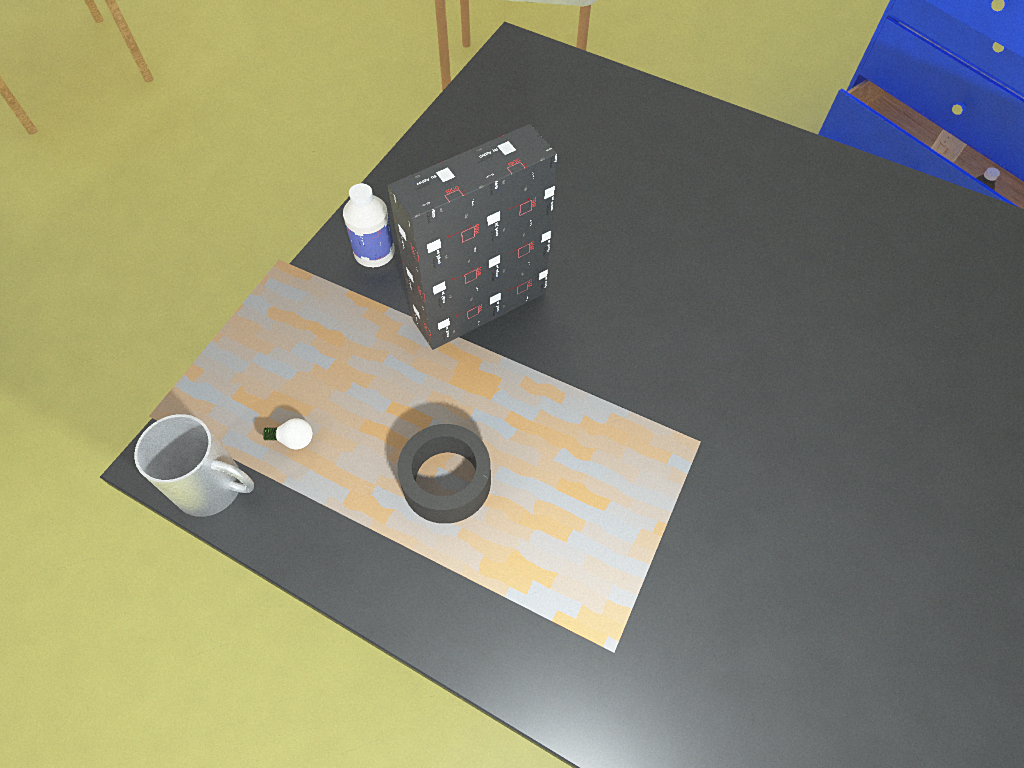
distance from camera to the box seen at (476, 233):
85.8 cm
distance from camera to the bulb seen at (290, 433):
90.3 cm
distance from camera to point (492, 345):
101.2 cm
